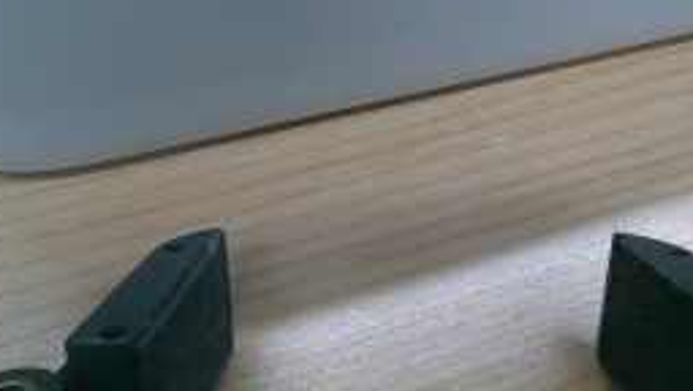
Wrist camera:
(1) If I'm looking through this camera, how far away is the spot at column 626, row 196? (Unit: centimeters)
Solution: about 12.1 centimeters
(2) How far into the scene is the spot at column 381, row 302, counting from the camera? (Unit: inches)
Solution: about 4.3 inches
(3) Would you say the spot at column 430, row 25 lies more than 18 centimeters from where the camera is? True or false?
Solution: false
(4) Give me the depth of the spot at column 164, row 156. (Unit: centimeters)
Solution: about 12.9 centimeters
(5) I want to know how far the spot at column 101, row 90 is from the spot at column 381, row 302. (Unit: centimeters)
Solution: about 6.3 centimeters
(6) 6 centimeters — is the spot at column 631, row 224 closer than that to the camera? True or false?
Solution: false
